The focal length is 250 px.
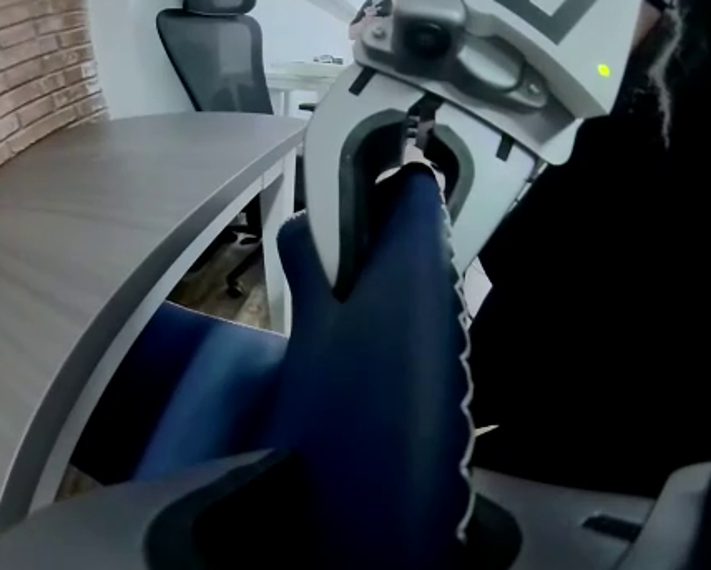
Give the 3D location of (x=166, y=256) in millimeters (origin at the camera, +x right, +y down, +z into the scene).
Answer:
(-134, -25, 153)

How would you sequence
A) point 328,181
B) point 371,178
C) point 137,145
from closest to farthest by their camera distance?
point 328,181 → point 371,178 → point 137,145

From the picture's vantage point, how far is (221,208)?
213 mm

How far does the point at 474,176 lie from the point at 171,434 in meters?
0.478

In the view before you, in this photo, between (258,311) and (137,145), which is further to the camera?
(258,311)

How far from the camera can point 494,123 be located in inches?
3.80

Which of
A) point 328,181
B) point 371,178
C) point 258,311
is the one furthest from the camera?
point 258,311

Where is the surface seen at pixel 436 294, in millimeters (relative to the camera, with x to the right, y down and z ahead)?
(28, 3, 86)

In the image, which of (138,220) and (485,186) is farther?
(138,220)

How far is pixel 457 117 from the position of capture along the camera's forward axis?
0.100 metres

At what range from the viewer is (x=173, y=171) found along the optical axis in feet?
0.721

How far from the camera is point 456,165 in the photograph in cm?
10.9

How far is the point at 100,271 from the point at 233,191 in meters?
0.142

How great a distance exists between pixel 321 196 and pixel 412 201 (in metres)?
0.041

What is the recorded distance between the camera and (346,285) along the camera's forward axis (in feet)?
0.408

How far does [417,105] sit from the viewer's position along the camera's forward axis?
0.350 feet

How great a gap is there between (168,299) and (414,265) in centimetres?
117.2

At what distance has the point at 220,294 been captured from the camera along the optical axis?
992 mm

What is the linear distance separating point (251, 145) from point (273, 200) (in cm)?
15.6

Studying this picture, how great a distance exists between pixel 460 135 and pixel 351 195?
5.5 centimetres

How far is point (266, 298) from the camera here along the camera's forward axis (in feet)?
3.393

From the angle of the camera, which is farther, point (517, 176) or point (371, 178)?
point (371, 178)

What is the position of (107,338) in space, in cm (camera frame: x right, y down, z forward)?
(-14.9, 2.6, 10.6)
